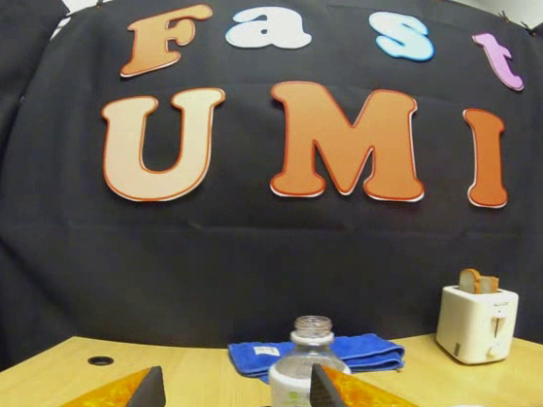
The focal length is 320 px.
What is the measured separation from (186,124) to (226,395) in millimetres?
638

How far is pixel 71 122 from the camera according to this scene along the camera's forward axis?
0.679 m

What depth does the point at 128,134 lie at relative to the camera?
2.231ft

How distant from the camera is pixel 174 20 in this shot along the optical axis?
2.572ft

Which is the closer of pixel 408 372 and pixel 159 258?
pixel 408 372

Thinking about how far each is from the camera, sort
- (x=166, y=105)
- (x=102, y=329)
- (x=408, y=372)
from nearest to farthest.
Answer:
(x=408, y=372) < (x=102, y=329) < (x=166, y=105)

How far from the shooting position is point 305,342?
0.196m

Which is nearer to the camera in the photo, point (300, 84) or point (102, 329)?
point (102, 329)

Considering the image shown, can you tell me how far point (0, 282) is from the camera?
0.554 meters

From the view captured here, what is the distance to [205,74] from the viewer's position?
0.735 meters

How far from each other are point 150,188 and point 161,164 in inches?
2.81

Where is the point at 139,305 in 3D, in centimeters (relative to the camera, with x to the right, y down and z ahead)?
(-29.1, 25.4, 60.8)

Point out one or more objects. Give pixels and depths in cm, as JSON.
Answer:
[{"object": "toaster", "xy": [477, 323], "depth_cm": 44.8}]

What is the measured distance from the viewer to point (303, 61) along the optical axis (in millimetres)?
747

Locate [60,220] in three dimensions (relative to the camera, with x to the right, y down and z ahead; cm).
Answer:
(-50.6, 3.4, 62.5)

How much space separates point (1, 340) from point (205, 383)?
0.625 m

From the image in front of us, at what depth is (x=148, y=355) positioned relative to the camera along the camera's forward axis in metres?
0.533

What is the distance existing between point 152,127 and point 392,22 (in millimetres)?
820
